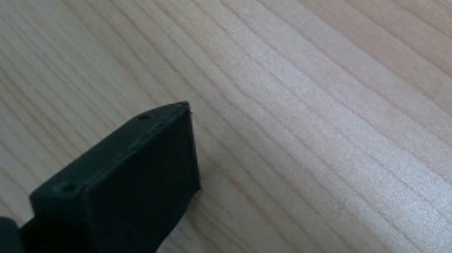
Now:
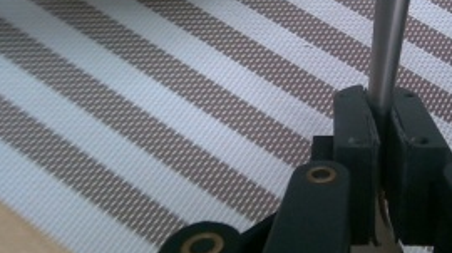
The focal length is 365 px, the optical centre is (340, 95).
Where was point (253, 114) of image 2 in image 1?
out of view
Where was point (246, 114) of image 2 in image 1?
out of view
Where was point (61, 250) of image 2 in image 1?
out of view
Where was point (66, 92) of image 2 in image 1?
out of view
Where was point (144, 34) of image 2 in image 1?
out of view
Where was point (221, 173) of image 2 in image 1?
out of view
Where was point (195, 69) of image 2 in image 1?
out of view
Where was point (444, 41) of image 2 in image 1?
out of view
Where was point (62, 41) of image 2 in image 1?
out of view
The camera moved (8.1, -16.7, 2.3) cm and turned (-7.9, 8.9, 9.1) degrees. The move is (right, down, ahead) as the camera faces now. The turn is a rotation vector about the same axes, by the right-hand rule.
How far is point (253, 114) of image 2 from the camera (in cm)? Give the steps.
In image 1: out of view, so can't triangulate
Estimated depth ≈ 13.6 cm
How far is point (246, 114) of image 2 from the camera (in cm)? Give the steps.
In image 1: out of view, so can't triangulate
Estimated depth ≈ 13.6 cm
